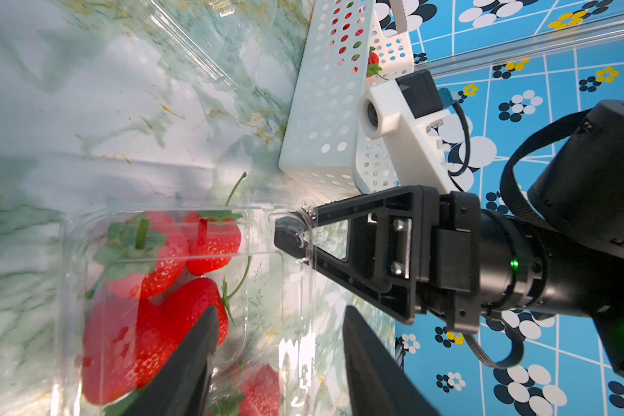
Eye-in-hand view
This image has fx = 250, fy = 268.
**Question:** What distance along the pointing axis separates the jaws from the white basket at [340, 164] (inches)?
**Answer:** approx. 4.9 inches

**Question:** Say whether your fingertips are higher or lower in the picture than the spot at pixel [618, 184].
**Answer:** lower

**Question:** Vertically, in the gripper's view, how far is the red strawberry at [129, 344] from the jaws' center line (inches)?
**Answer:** 1.0 inches down

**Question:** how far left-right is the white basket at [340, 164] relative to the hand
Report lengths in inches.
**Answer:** 2.1 inches right

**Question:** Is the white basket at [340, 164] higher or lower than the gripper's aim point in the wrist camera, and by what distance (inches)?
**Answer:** 0.2 inches up

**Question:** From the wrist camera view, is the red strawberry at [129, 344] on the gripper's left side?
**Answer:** yes

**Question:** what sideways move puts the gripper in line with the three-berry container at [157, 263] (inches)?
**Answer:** 2.3 inches left

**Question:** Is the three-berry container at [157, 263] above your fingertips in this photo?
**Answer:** yes

